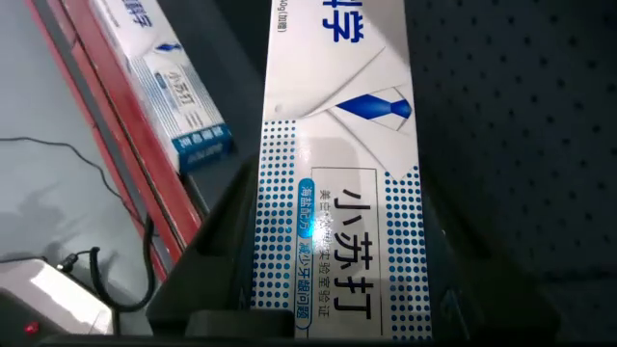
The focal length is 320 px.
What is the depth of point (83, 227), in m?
1.06
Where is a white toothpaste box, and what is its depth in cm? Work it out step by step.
Pixel: (178, 106)
Opposite edges: (133, 90), (189, 61)
Apparent span = √((189 − 133)² + (90 − 61)²) = 63 px
Physical span ≈ 6.2 cm
Depth = focal length × physical span / apparent span = 320 × 6.2 / 63 = 31.5 cm
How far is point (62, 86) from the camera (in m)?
1.20
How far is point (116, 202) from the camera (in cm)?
111.2
